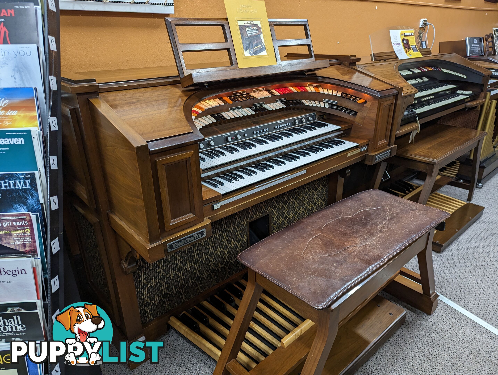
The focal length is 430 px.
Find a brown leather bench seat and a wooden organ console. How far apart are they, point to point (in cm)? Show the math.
Brown leather bench seat: at (340, 245), depth ≈ 153.7 cm
Wooden organ console: at (204, 168), depth ≈ 164.8 cm
Gap across the image ≈ 56.8 cm
Depth gap = 164.8 - 153.7 = 11.1 cm
Straight-line distance = √(gap across the image² + depth gap²) = √(56.8² + 11.1²) = 57.9 cm
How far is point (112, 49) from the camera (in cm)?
201.5
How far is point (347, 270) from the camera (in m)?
1.408
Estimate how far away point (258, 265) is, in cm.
146.0
